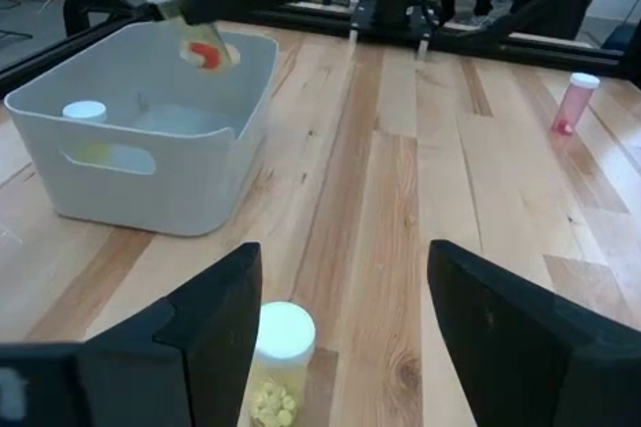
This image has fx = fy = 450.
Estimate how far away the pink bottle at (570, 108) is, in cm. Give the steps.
Physical size: about 6.6 cm
Edges: (559, 131), (588, 74)
Size in the image = sqrt((588 - 559)^2 + (131 - 74)^2) = 64 px
Distance = focal length * physical size / size in the image = 450 * 6.6 / 64 = 46.4 cm
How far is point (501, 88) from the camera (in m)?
0.592
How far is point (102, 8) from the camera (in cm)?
63.7
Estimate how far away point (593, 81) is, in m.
0.462
